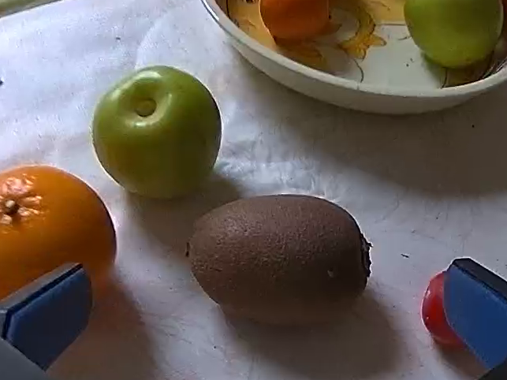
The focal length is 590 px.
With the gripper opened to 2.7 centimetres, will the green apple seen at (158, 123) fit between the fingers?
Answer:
no
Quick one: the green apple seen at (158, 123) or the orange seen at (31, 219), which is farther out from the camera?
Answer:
the green apple
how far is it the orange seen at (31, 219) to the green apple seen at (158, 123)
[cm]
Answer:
6.2 centimetres
